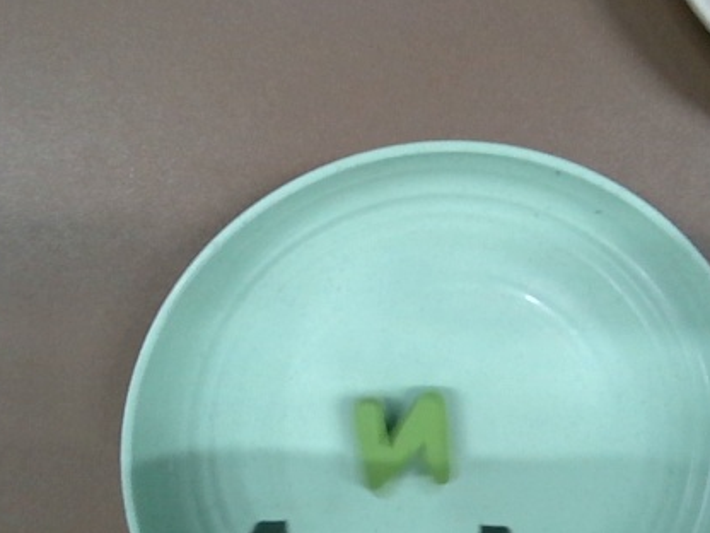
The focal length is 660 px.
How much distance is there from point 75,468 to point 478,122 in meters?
0.180

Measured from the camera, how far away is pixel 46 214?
0.227 meters

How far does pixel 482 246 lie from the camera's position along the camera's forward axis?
0.691 ft

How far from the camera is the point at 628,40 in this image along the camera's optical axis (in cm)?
21.1

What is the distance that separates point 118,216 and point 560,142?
146 millimetres

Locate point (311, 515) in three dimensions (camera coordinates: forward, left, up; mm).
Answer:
(222, 15, -85)

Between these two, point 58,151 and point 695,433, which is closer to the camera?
point 695,433

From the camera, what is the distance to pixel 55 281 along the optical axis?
0.748 feet

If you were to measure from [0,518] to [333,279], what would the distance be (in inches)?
5.69

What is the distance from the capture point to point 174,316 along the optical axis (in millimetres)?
200

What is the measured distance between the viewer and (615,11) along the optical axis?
21.1 centimetres

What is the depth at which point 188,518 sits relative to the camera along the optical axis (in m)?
0.213

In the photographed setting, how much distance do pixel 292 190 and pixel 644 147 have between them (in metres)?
0.115

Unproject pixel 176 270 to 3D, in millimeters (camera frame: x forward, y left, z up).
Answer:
(225, 58, -2)

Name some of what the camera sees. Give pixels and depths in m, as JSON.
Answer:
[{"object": "green letter", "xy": [405, 438], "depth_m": 0.206}]

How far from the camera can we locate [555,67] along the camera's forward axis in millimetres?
213

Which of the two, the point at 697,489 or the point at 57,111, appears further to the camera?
the point at 57,111
